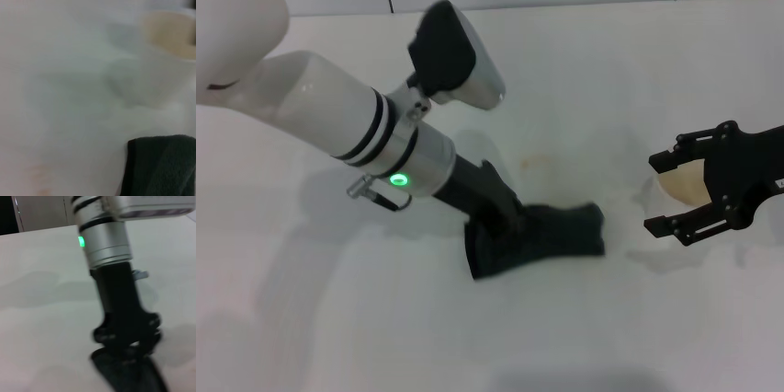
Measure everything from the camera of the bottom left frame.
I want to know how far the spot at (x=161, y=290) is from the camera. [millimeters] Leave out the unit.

476

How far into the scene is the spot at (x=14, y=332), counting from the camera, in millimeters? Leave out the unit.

410

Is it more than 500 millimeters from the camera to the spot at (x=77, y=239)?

yep

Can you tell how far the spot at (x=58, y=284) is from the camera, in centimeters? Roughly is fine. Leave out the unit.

51

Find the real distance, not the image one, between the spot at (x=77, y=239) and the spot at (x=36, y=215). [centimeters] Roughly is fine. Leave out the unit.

115

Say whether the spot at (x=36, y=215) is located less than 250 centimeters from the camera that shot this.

yep

